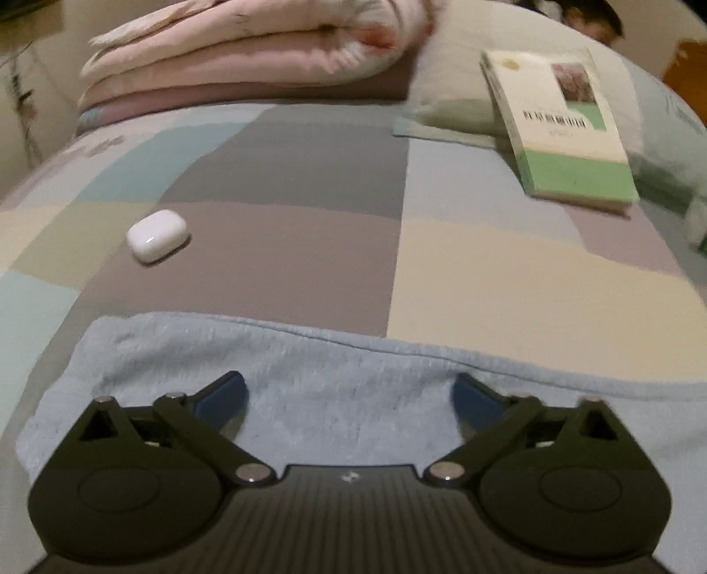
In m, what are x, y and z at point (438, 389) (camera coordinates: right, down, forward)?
(0.041, 0.043, 0.147)

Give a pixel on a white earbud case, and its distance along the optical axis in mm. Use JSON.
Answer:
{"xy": [157, 235], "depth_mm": 213}

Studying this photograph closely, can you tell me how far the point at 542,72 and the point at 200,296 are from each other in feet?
1.580

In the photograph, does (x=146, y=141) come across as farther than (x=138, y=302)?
Yes

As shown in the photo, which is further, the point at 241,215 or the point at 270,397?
the point at 241,215

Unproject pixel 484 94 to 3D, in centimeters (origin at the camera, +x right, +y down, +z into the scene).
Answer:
(17.7, -26.9, 34.8)

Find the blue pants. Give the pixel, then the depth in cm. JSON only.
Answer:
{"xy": [309, 389], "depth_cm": 14.7}

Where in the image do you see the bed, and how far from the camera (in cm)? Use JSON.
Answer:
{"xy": [530, 283], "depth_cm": 20.5}

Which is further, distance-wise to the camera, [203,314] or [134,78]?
[134,78]

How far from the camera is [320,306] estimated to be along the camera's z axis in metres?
0.186

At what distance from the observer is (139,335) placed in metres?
0.158

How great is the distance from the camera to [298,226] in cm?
24.2

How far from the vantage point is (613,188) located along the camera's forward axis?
27.9 centimetres

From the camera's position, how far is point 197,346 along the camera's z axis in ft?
0.524

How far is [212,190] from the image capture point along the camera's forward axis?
285mm

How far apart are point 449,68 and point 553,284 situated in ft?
1.208

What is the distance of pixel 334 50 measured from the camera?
1.399 ft

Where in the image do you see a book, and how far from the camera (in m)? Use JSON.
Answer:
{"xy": [561, 133], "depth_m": 0.296}

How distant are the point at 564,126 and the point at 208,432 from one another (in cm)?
44.3

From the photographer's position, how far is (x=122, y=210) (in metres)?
0.270

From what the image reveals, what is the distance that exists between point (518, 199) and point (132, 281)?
1.132 ft

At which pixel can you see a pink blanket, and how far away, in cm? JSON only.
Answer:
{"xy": [248, 58], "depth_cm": 45.7}
